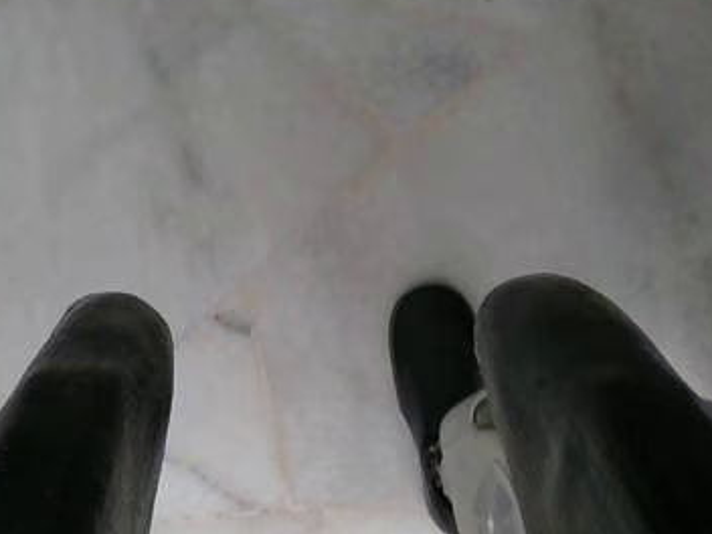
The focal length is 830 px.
pixel (x=470, y=79) behind pixel (x=658, y=433) (depth):
0.580 m
nearest pick (pixel (x=148, y=397), pixel (x=359, y=237)):
pixel (x=148, y=397)
distance from camera to pixel (x=646, y=61):
0.651 m
range to pixel (x=193, y=318):
0.655 m
pixel (x=530, y=98) depth from viewpoint:
0.650 m
Euclidean pixel (x=646, y=61)–pixel (x=148, y=397):
0.637 m
Distance (pixel (x=470, y=79), pixel (x=193, y=318)):
0.285 m
